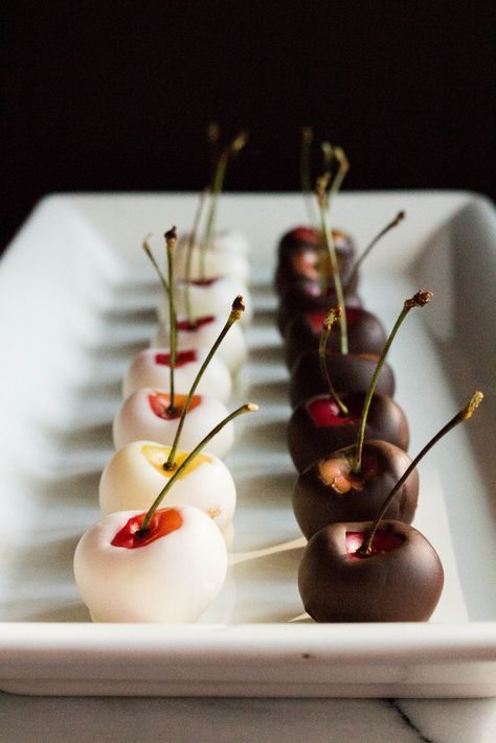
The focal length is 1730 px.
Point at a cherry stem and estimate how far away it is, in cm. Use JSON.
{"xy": [373, 385], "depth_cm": 33.7}
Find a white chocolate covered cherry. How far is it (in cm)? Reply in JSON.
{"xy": [151, 566], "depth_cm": 31.7}
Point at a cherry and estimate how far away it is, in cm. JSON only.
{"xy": [369, 575], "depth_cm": 31.2}
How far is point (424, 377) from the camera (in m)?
0.450
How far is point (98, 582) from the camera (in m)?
0.320
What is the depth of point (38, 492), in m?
0.389
